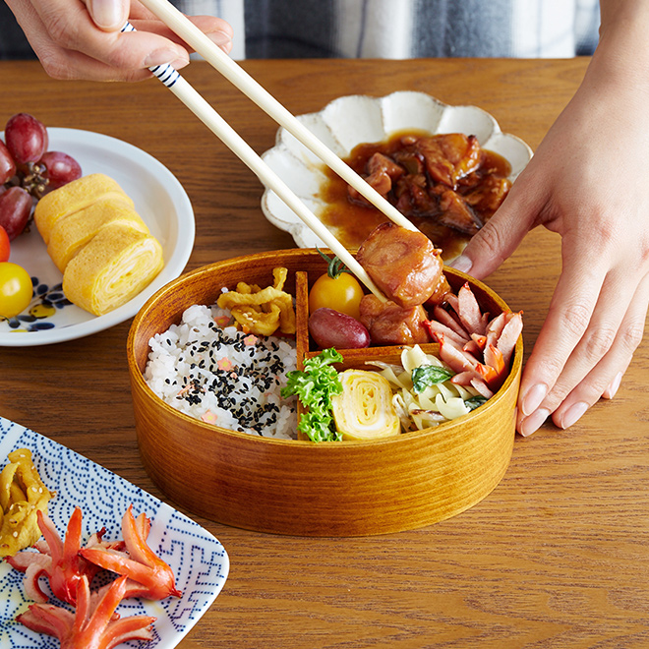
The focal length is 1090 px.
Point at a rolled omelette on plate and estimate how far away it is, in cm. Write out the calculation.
Pixel: (97, 243)
Endpoints: (66, 185), (128, 300)
Span in pixels = √((128 − 66)² + (300 − 185)²) = 131 px
Actual span ≈ 6.4 cm
Distance = focal length × actual span ÷ span in pixels = 1090 × 6.4 ÷ 131 = 53.3 cm
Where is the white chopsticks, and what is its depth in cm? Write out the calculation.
Pixel: (258, 164)
Endpoints: (125, 26), (384, 300)
Span in pixels = √((384 − 125)² + (300 − 26)²) = 377 px
Actual span ≈ 14.5 cm
Distance = focal length × actual span ÷ span in pixels = 1090 × 14.5 ÷ 377 = 41.9 cm
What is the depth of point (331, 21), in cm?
73.2
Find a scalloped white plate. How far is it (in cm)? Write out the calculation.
Pixel: (372, 128)
Endpoints: (264, 193), (486, 112)
Span in pixels = √((486 − 264)² + (193 − 112)²) = 236 px
Actual span ≈ 13.7 cm
Distance = focal length × actual span ÷ span in pixels = 1090 × 13.7 ÷ 236 = 63.3 cm
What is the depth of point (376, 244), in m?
0.463
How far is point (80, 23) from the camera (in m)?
0.414
